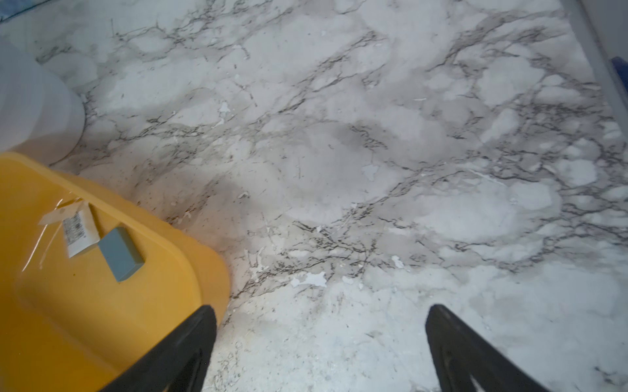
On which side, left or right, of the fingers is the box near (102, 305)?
I'm going with left.
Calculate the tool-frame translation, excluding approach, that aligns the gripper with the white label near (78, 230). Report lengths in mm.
Move 242 millimetres to the left and 42 millimetres down.
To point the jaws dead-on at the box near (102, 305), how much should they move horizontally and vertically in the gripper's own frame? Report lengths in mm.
To center the box near (102, 305) on the tool axis, the gripper moves 214 millimetres to the left and 101 millimetres down.
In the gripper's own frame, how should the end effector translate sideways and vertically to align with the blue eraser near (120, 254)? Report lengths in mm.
The sideways and vertical offset from the gripper's axis to the blue eraser near (120, 254) is 191 millimetres to the left and 56 millimetres down.
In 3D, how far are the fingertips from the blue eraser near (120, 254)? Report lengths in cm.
About 22.4 centimetres.
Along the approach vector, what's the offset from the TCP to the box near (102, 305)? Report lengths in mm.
Roughly 85 millimetres.
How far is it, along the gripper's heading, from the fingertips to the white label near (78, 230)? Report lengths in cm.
11.9 centimetres ahead.
